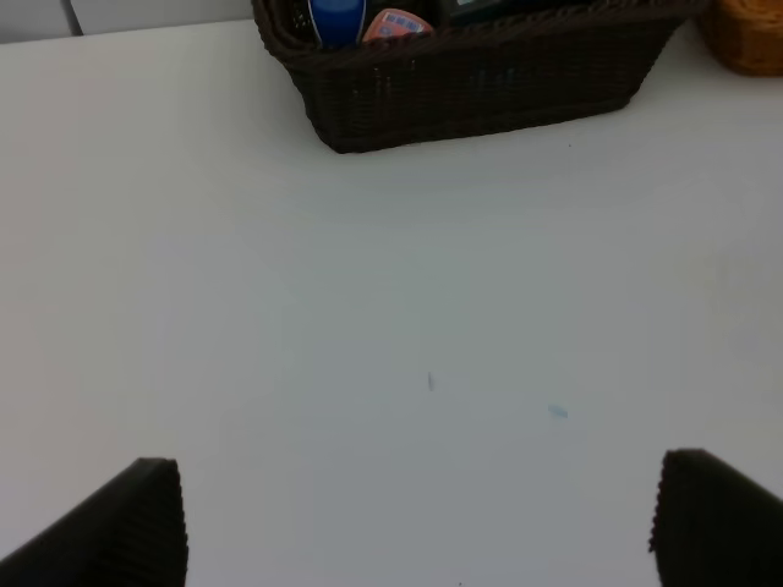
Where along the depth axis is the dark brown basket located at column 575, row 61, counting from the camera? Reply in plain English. Along the camera's viewing axis, the dark brown basket located at column 575, row 61 is 46.3 cm out.
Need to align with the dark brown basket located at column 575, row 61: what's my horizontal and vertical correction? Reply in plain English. For a straight-on approach to the dark brown basket located at column 575, row 61, shift the end effector 10.9 cm right and 2.9 cm up.
